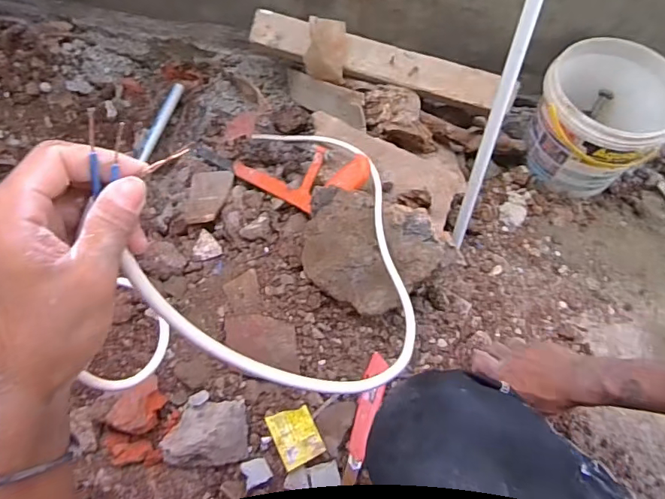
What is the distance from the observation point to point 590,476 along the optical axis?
13.94 inches

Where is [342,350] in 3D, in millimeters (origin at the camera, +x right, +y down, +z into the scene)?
(15, 151, 727)

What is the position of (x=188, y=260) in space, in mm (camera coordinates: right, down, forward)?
(-239, 18, 809)

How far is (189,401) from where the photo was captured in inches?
27.58

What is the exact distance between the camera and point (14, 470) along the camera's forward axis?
0.731ft

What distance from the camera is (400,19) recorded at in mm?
859

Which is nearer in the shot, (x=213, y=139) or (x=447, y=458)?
(x=447, y=458)

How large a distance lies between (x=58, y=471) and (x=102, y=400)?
0.48m

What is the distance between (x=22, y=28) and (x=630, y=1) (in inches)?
45.95

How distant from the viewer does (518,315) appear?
0.75 m

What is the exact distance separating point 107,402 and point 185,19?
749 millimetres

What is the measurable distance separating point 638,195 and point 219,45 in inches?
34.24

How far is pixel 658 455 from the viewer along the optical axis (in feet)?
2.19

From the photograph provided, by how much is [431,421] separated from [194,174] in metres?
0.70

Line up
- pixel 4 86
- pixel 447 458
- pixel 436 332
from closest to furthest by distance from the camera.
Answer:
pixel 447 458 → pixel 436 332 → pixel 4 86

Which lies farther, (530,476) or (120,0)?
(120,0)

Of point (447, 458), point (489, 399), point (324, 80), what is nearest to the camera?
point (447, 458)

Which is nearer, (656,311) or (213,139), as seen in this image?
(656,311)

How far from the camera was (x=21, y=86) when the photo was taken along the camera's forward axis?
98.0 cm

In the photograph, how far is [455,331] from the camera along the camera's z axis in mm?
724

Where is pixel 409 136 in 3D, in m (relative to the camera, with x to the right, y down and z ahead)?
(0.131, -0.192, 0.826)

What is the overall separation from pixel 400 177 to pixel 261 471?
1.588ft

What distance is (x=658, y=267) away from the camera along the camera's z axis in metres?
0.79
